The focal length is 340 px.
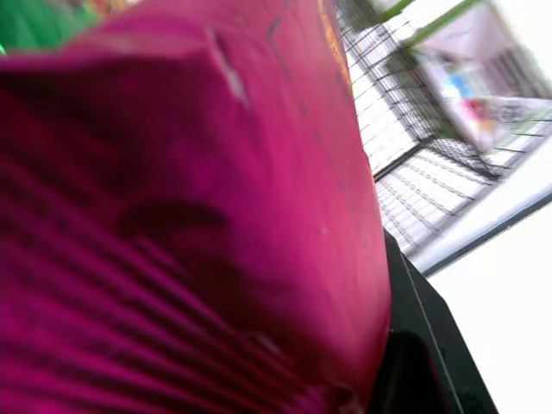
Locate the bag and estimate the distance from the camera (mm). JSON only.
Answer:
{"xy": [190, 216], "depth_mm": 49}

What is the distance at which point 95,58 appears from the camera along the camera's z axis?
4.3cm

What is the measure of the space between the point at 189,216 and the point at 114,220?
1.1 centimetres

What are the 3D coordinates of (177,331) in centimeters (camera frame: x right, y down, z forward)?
(-1.4, 1.9, 5.0)

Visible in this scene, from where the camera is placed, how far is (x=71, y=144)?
0.04 m

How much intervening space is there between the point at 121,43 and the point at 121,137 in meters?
0.02

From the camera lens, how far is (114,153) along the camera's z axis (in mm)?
40

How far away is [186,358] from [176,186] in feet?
0.09

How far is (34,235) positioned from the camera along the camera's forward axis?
3.6 cm

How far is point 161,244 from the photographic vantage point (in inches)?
1.90

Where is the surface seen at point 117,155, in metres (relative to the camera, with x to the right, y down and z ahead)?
(-0.018, -0.006, 0.040)

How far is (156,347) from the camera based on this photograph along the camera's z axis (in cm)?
5.0

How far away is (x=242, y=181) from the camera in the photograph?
55 mm

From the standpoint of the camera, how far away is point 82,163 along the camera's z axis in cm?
3.9

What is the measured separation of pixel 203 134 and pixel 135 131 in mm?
13

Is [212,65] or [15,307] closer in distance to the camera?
[15,307]

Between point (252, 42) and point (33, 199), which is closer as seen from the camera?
point (33, 199)
